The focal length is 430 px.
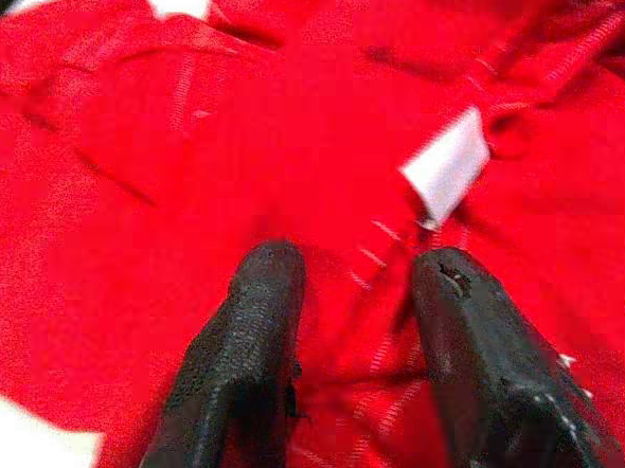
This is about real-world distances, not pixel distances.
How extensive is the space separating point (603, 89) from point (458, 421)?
10.2cm

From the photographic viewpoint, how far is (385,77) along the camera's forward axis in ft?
0.39

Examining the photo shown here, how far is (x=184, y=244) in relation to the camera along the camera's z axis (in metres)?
0.12

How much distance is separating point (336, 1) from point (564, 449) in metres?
0.14

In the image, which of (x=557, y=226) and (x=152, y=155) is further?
(x=152, y=155)

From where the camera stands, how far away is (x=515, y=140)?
114 mm

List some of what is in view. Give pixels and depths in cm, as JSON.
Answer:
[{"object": "white label", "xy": [445, 166], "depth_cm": 9.8}]

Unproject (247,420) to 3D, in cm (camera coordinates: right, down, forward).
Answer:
(-0.9, 2.7, 6.1)

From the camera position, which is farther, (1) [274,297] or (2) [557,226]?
(2) [557,226]

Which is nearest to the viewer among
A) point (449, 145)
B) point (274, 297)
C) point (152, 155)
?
point (274, 297)

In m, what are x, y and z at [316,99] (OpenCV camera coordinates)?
(0.001, -0.037, 0.117)

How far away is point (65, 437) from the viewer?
0.470 feet

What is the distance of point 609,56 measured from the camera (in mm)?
119

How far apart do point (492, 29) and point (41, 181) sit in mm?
197

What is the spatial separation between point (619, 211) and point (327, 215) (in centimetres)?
6.7

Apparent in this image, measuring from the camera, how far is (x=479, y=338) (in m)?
0.06

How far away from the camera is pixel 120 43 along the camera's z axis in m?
0.19

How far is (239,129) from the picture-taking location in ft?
0.40
